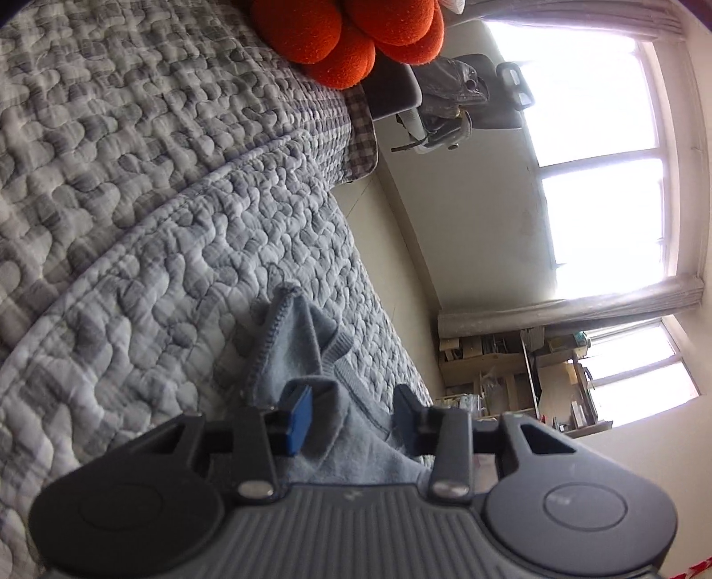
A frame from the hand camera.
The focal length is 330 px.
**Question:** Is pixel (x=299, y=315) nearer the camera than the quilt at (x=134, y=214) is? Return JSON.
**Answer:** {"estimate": false}

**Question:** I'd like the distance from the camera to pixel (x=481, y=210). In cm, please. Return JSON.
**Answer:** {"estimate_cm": 210.2}

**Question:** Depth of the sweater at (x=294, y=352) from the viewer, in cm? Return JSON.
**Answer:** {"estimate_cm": 20.6}

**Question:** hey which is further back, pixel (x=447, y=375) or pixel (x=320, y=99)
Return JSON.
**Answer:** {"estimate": "pixel (x=447, y=375)"}

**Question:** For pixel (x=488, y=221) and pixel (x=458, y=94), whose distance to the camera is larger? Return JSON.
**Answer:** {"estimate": "pixel (x=488, y=221)"}

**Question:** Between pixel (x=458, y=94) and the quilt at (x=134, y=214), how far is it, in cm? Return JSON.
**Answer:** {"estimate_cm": 150.0}

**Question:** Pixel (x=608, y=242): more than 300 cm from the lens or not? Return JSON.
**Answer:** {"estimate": false}

